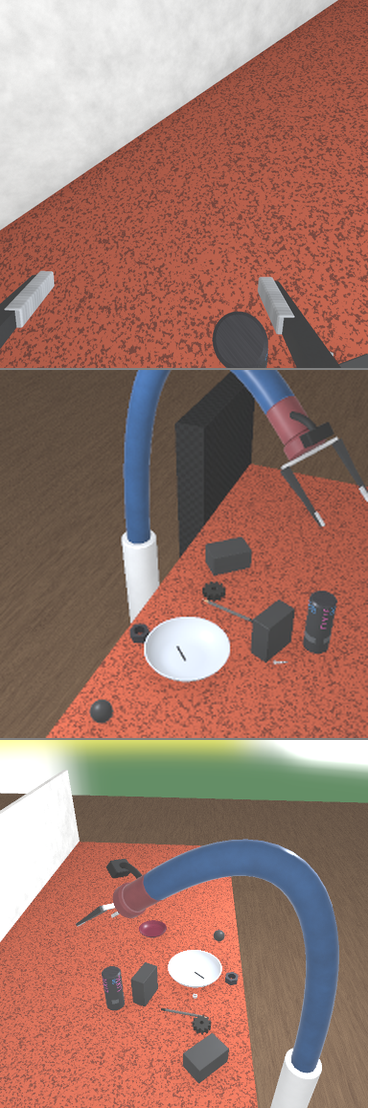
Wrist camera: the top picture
Looking at the can near x=241, y=343 and the surface at x=224, y=143, the one further back is the surface at x=224, y=143.
In the real scene, the can near x=241, y=343 and the surface at x=126, y=224 are separated by 13.0 inches, point to point.
The depth at the surface at x=206, y=272 is 18.2 inches.
The segment joining the surface at x=64, y=14 and the surface at x=187, y=116 has a length of 12.9 inches.
The camera is separated from the surface at x=126, y=224 by 21.8 inches.
From the lens, the surface at x=213, y=138 is about 25.2 inches away.
Looking through the camera, the surface at x=64, y=14 is about 18.4 inches away.
